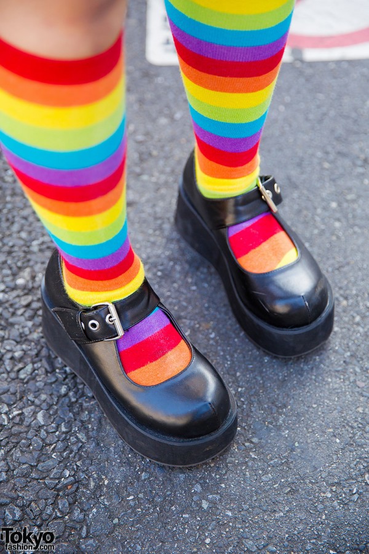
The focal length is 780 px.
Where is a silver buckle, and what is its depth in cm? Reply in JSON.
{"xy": [112, 319], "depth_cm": 72.5}
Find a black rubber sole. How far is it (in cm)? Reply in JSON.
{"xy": [124, 419], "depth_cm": 74.6}
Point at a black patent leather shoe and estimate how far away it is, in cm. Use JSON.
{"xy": [128, 404], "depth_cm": 73.9}
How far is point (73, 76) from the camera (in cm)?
57.7
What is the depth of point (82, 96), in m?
0.583
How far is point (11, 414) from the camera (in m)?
0.788
